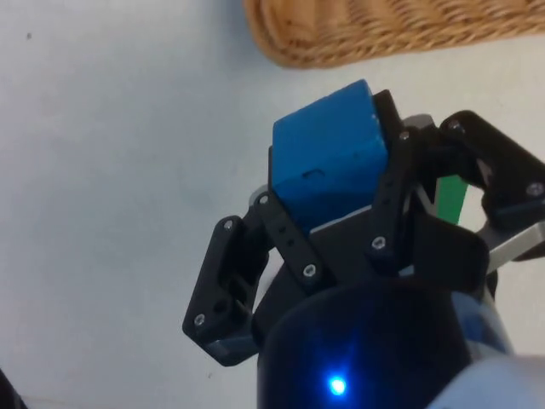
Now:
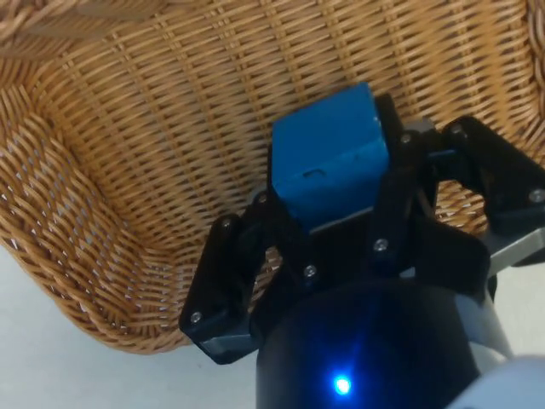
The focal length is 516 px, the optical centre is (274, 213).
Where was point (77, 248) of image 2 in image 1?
out of view
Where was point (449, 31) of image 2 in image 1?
out of view
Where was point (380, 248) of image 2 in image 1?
moved
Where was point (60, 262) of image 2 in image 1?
out of view
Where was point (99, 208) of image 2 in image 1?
out of view
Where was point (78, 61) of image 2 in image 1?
out of view
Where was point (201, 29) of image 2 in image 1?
out of view
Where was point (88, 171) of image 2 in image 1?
out of view
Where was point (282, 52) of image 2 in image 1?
out of view
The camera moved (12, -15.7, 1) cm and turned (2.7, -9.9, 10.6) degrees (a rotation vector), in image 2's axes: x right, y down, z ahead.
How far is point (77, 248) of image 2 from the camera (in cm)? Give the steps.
Match in image 1: out of view, so can't triangulate
Estimated depth ≈ 27.7 cm
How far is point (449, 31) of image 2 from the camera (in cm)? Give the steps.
Match in image 1: out of view, so can't triangulate
Estimated depth ≈ 24.7 cm
